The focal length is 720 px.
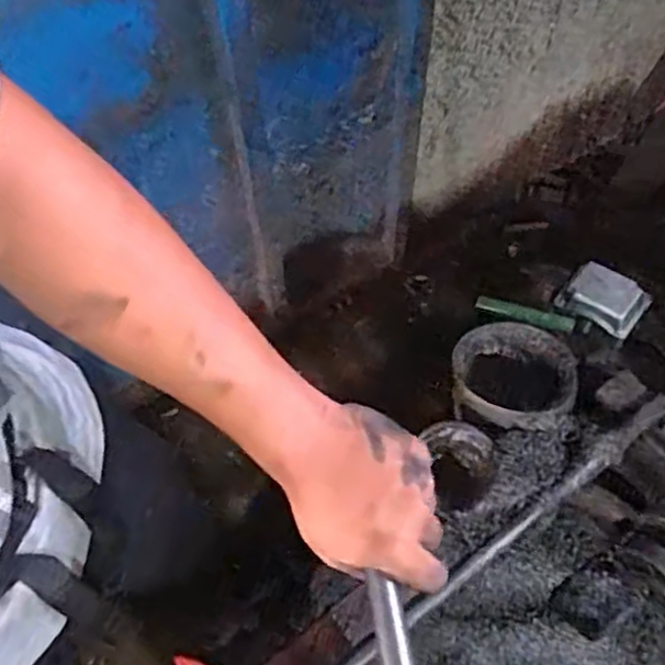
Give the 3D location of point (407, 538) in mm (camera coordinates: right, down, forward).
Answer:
(42, 112, 399)

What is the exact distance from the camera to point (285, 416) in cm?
40.5

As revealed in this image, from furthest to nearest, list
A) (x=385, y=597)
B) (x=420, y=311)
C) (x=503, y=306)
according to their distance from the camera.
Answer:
(x=420, y=311) > (x=503, y=306) > (x=385, y=597)

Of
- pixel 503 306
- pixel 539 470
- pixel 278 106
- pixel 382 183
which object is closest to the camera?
pixel 539 470

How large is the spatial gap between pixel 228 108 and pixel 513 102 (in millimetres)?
644

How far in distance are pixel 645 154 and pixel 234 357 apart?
57.64 inches

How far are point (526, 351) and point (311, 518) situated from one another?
0.408 m

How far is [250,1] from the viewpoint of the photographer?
0.877m

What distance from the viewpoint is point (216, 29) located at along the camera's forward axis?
0.886 meters

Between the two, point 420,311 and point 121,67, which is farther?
point 420,311

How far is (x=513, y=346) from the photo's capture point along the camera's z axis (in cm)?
75.7

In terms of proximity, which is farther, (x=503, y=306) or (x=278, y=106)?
(x=278, y=106)

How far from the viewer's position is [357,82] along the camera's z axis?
108.2 cm

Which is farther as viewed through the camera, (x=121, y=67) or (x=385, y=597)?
(x=121, y=67)

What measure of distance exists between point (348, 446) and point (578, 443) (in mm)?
328

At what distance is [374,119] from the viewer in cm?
115.2

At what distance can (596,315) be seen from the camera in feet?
2.590

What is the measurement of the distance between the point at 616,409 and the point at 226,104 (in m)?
0.655

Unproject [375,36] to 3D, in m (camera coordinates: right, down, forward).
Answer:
(0.064, -0.434, 1.031)

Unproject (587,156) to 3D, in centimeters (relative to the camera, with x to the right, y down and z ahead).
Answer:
(59.3, -41.1, 163.9)

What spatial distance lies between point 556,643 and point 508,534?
47.0cm

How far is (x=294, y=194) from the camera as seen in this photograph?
3.954ft

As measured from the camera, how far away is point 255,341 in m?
0.402
